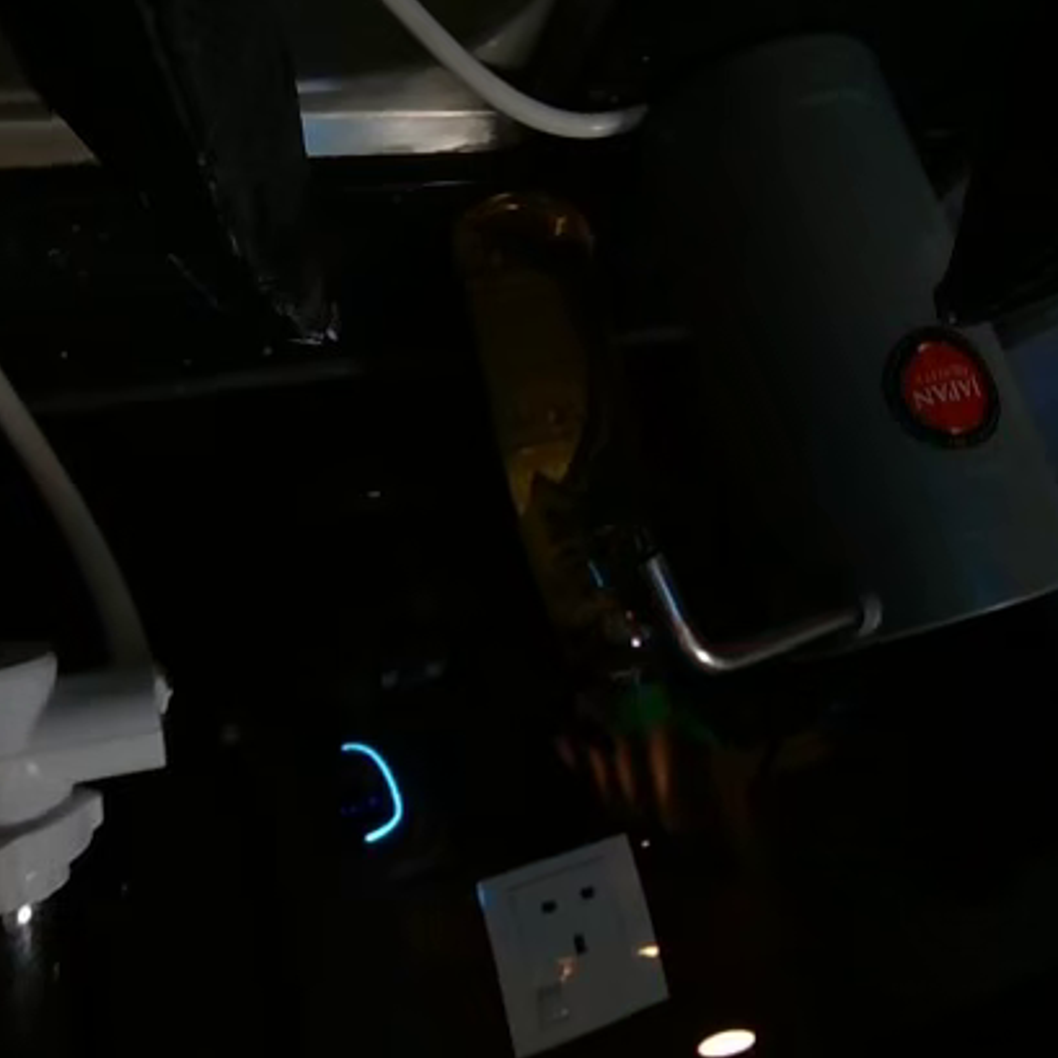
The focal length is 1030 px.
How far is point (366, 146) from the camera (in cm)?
46.1
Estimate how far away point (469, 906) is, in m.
0.480
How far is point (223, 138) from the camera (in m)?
0.078
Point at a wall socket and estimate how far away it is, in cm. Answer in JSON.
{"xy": [570, 937], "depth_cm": 48.7}
